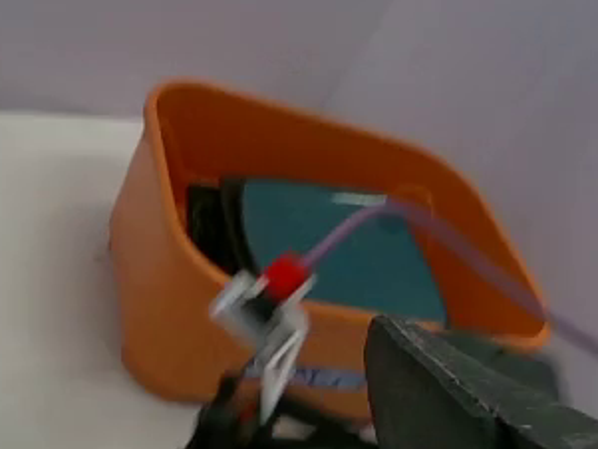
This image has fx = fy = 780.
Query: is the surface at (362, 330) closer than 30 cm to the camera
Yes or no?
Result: No
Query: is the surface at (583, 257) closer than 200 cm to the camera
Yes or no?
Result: Yes
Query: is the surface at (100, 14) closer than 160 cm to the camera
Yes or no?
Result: Yes
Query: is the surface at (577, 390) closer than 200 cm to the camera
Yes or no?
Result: Yes
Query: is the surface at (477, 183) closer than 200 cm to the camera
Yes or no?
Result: Yes
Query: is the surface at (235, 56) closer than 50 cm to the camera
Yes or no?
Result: No
